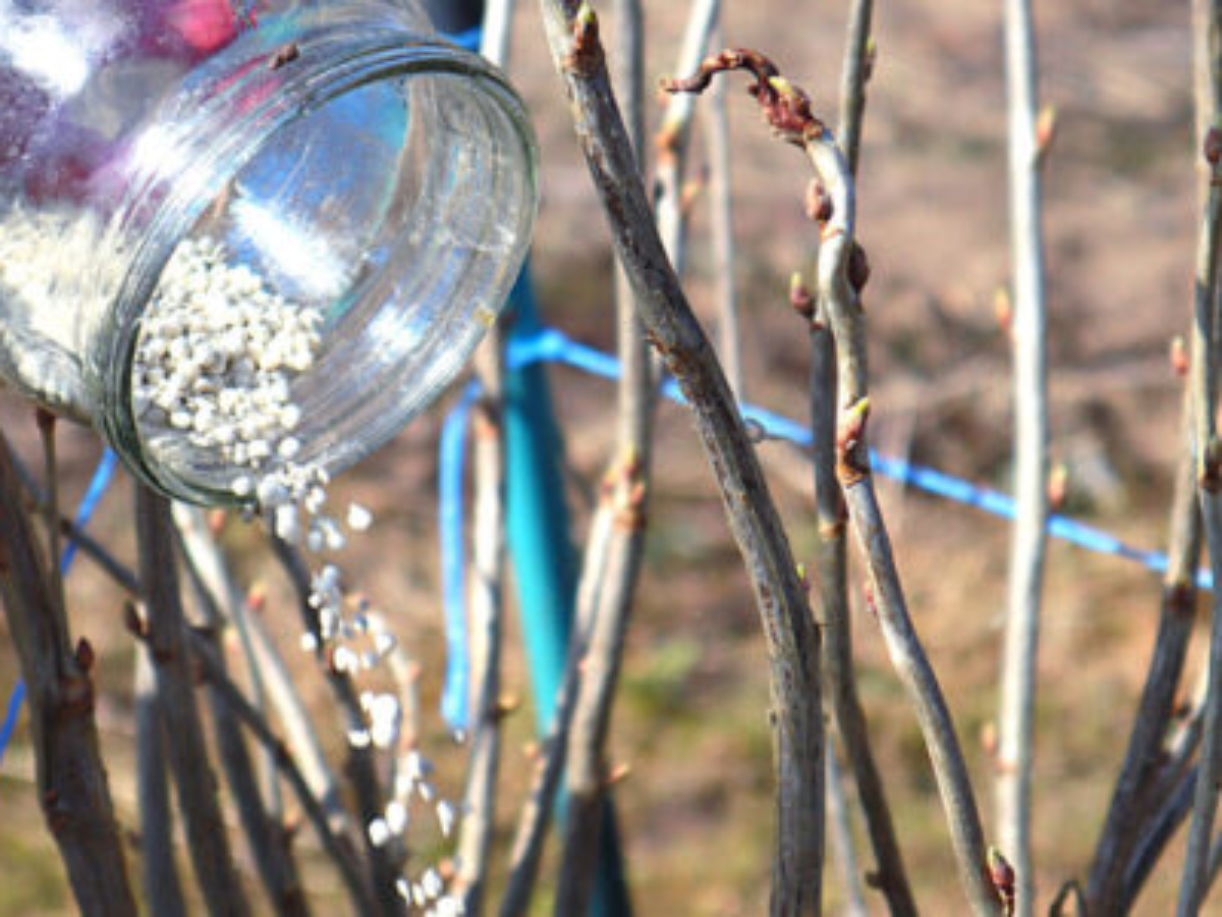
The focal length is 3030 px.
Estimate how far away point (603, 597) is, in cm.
55.2
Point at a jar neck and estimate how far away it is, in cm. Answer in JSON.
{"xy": [215, 157], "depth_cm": 43.4}
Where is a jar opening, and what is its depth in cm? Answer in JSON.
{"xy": [334, 282], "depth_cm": 50.6}
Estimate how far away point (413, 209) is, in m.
0.506
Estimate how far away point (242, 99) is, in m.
0.439
